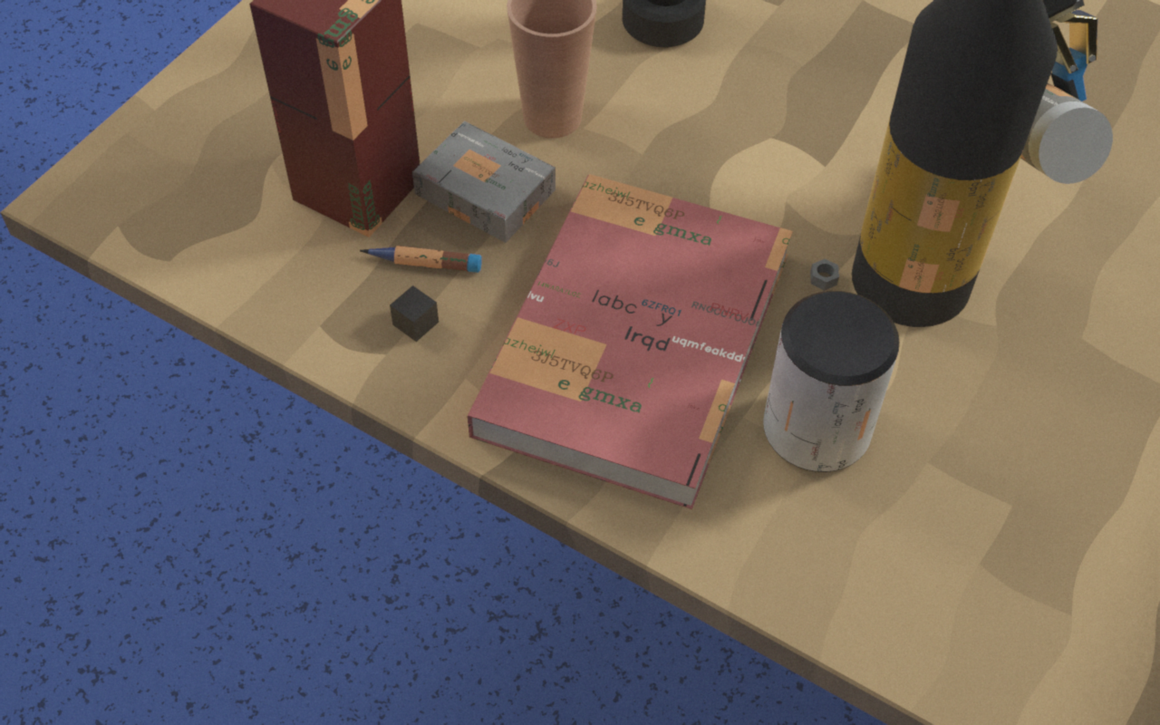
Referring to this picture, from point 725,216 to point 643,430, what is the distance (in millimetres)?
200

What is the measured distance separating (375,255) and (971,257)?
0.426 meters

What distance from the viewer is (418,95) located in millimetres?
1195

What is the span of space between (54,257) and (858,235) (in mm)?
612

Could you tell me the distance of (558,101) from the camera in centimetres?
113.1

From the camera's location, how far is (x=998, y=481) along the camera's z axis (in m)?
0.988

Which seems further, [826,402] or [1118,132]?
[1118,132]

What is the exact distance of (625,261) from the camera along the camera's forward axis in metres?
1.060

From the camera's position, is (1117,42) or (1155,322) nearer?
(1155,322)

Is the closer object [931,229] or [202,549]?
[931,229]

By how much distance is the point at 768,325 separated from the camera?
1.062 metres

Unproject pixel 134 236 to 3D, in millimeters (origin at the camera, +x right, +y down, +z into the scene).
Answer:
(-334, -94, 1105)

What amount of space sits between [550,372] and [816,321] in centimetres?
18.8

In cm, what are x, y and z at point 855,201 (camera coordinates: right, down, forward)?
(21.2, -12.4, 113.3)

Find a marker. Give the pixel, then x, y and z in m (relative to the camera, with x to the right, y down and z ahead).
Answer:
[429,257], at (-0.111, -0.077, 1.081)

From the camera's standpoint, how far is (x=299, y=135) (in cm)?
105.5

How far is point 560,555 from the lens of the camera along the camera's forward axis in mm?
1694

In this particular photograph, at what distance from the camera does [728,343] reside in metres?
1.019

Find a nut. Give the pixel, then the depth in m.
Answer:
(825,268), 1.088 m
